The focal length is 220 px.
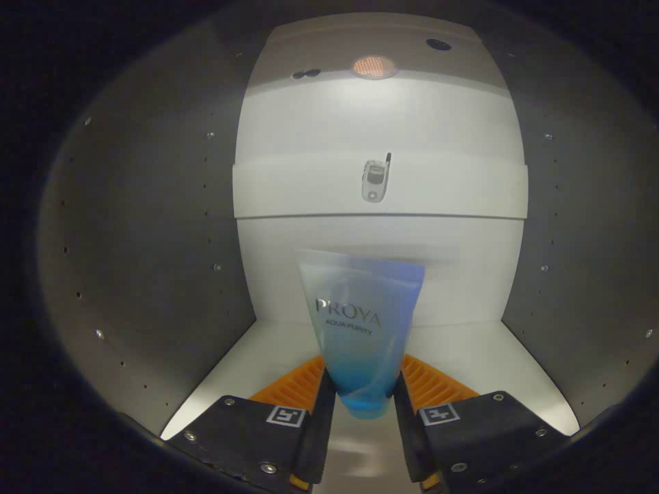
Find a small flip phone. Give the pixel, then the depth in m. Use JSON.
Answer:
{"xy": [375, 180], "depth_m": 0.213}

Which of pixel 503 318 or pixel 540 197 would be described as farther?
pixel 503 318

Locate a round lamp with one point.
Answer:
(374, 66)

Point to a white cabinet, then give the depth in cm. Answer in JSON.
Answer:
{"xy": [306, 261], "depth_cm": 8.5}

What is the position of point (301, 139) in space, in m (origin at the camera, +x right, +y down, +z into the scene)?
(-0.035, -0.134, 0.220)

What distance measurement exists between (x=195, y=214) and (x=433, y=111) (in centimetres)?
27.5

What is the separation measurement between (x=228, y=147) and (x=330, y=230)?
0.565 ft

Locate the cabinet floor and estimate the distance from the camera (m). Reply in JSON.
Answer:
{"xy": [251, 370], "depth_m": 0.198}

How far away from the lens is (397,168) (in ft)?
0.68

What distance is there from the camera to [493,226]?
19.6 cm

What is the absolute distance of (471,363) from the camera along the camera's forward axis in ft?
0.55

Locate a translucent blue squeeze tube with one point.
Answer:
(362,322)

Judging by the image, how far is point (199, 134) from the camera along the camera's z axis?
17.6 cm

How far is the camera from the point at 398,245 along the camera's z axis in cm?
22.5

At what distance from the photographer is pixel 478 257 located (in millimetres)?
209

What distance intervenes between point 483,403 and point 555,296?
0.566 ft

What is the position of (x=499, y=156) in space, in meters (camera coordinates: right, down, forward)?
(0.178, -0.119, 0.174)

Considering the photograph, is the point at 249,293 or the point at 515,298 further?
the point at 249,293

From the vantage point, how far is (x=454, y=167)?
191 mm

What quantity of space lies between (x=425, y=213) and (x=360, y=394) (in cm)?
19.2

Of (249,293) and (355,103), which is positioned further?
(249,293)

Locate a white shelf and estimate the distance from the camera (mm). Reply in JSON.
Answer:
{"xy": [305, 185], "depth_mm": 230}

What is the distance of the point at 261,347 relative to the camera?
0.784 feet
